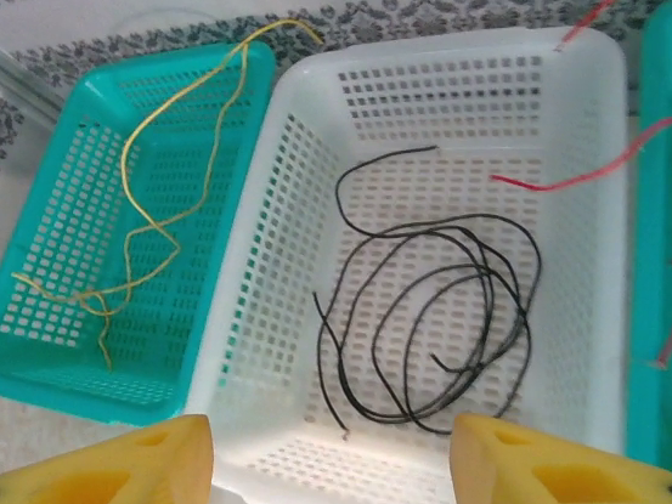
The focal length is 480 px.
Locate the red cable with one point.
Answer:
[571,179]

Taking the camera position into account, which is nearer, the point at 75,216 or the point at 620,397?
the point at 620,397

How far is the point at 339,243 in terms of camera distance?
0.452m

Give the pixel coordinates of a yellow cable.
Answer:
(170, 204)

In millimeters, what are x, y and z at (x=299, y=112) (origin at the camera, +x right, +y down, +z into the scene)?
(-32, -124, 425)

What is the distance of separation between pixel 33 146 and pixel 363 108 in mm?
543

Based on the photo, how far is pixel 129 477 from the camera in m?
0.067

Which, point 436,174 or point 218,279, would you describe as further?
point 436,174

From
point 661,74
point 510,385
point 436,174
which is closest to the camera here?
point 661,74

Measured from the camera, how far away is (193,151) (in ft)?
1.872

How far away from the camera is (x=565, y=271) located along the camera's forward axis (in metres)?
0.339

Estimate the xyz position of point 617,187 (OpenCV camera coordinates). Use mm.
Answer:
(168, -38, 286)

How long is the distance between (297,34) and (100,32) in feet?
0.792

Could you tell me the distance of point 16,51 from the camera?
0.612 meters

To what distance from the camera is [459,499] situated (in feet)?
0.292

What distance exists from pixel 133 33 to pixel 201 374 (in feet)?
1.326

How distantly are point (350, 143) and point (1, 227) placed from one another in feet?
1.752

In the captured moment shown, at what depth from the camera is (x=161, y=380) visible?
0.465 metres

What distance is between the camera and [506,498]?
68 mm
